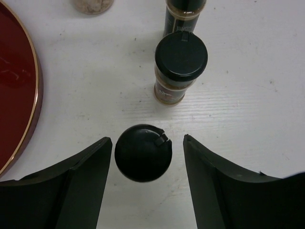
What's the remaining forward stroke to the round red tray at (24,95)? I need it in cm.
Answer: 9.1 cm along the approach axis.
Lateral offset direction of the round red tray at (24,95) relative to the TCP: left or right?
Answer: For the round red tray at (24,95), it's left.
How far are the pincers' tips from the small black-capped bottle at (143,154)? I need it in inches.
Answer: Approximately 0.8 in.
